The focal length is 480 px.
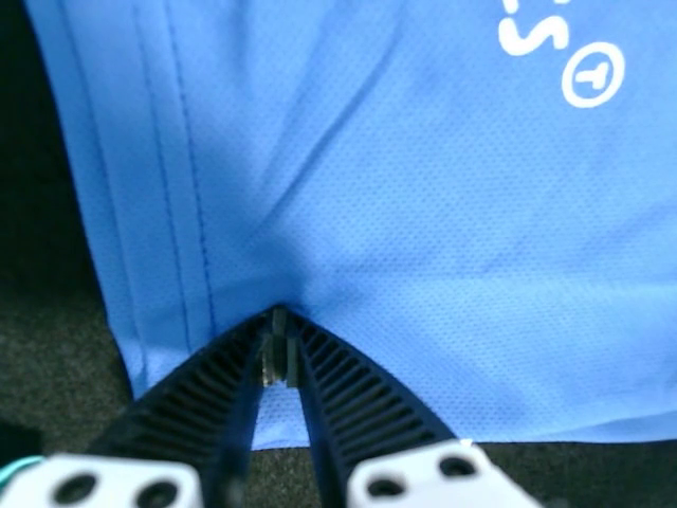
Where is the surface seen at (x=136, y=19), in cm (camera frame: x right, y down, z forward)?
(-4.6, -5.5, 11.7)

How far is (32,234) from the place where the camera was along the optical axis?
13.4 cm

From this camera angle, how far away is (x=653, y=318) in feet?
0.49

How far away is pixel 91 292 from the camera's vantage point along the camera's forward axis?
0.455 ft

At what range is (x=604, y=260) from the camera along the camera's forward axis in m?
0.14

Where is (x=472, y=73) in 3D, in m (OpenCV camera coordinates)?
(0.038, -0.045, 0.125)

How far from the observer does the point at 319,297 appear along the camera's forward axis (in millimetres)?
138

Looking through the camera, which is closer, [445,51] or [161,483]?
[161,483]

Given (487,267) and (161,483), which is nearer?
(161,483)

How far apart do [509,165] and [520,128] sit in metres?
0.01

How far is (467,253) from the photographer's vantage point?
13.7 cm

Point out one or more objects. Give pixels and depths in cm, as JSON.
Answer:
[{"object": "blue shirt", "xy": [423, 213], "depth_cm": 13.2}]

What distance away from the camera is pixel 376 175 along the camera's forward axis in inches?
5.07

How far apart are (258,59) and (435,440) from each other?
93 mm

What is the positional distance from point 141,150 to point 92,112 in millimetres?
17

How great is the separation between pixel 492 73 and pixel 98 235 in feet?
0.38

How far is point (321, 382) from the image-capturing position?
0.332 feet

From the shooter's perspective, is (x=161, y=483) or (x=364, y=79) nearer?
(x=161, y=483)
